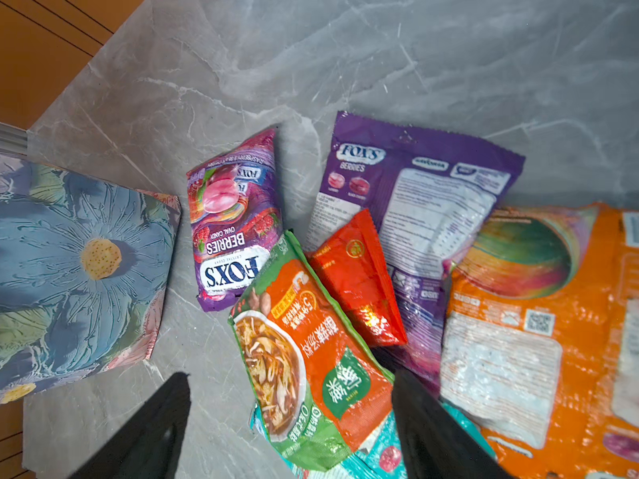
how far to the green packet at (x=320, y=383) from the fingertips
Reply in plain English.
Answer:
The separation between the fingertips and the green packet at (x=320, y=383) measures 4.3 in.
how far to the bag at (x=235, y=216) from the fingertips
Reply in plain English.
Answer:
The separation between the fingertips and the bag at (x=235, y=216) measures 7.3 in.
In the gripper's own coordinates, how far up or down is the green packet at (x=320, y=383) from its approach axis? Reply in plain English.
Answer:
For the arm to point straight at the green packet at (x=320, y=383), its up/down shift in the gripper's frame is 3.4 in down.
